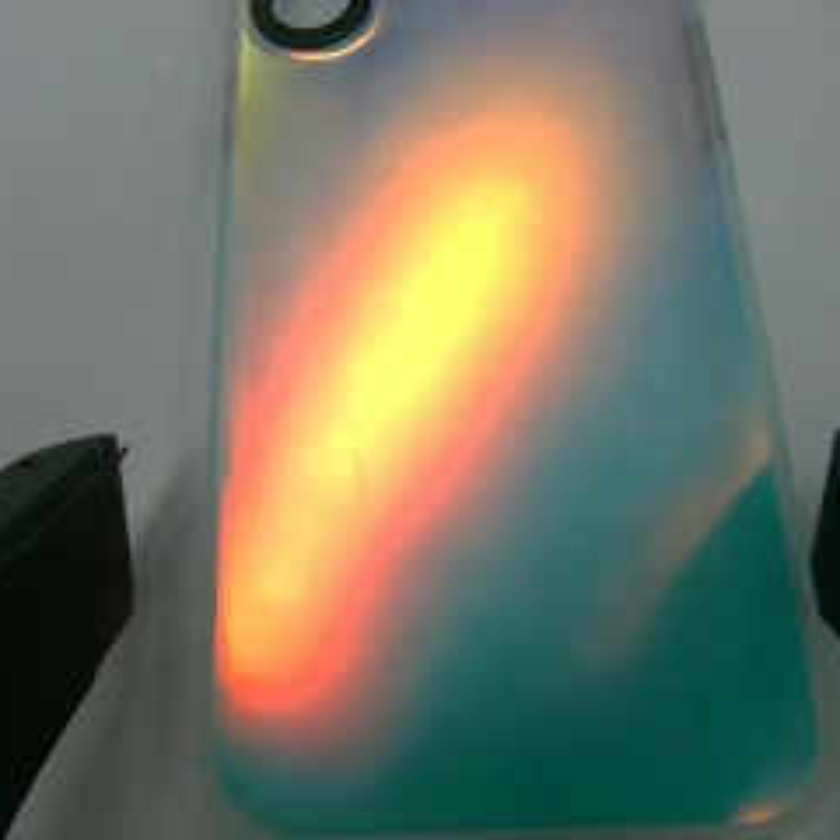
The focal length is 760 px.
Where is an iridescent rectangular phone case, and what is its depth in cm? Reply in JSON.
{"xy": [509, 621], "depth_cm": 9.5}
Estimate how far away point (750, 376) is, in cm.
10.9
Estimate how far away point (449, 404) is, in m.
0.109
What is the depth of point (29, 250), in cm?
11.9
